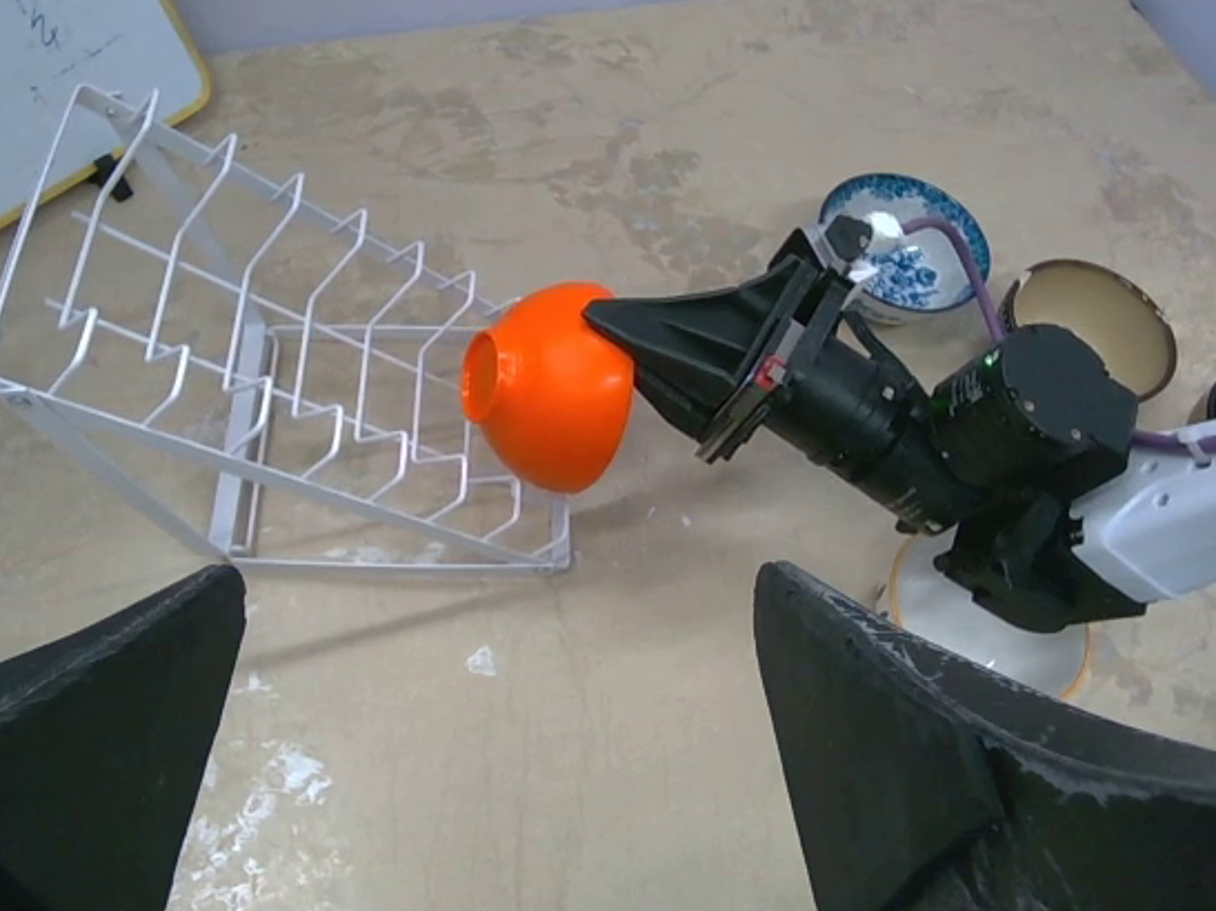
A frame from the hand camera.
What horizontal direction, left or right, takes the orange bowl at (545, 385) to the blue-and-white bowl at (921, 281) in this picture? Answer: right
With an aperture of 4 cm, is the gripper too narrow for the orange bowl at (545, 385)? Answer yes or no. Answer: yes
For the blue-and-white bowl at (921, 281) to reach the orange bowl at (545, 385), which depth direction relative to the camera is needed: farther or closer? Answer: closer
